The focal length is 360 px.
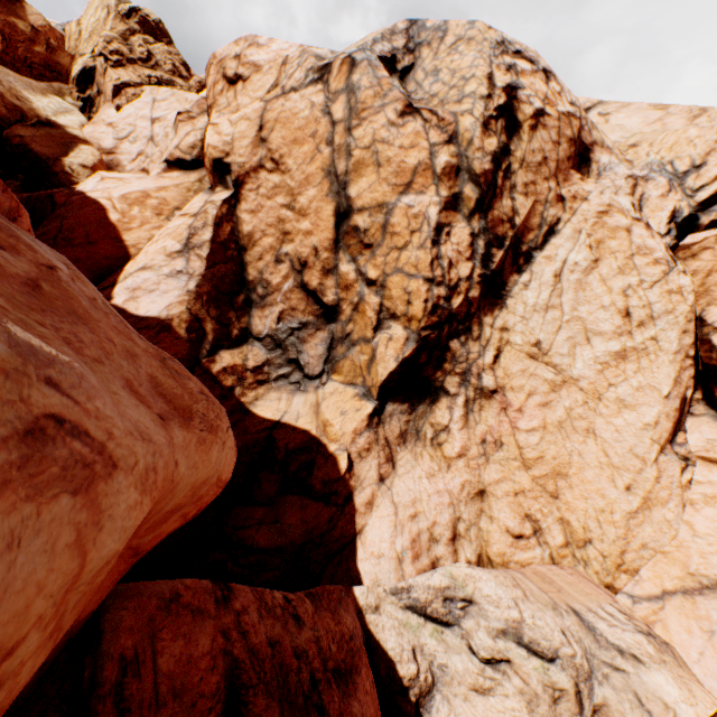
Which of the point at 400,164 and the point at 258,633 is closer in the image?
the point at 258,633

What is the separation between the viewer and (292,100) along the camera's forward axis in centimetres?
1636

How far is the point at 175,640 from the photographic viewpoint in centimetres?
724

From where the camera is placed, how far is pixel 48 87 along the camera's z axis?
35.2 meters

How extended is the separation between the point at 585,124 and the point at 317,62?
47.1 ft

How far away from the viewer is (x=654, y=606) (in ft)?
43.8

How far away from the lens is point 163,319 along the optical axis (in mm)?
14312

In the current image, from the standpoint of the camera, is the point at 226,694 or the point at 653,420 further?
the point at 653,420

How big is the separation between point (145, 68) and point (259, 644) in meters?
50.2

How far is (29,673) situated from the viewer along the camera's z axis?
8.57 ft

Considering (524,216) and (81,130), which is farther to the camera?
(81,130)

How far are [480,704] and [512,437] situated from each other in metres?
9.10

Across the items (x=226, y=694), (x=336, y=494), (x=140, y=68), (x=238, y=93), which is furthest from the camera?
(x=140, y=68)

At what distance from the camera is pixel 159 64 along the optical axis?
3841cm

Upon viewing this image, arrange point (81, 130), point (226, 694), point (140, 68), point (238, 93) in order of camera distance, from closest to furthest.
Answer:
point (226, 694) < point (238, 93) < point (81, 130) < point (140, 68)

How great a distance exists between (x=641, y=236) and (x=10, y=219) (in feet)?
85.8

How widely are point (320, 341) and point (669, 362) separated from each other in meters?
16.3

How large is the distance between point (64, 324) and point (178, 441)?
8.76ft

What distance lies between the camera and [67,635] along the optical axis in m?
6.34

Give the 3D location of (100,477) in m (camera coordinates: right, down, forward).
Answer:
(-2.31, 1.07, 3.20)

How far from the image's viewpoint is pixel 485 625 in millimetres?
10688

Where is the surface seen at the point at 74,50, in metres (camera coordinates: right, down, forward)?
(-36.22, -39.22, 45.72)

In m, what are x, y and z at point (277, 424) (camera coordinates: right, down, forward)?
(-3.58, 2.89, 15.80)
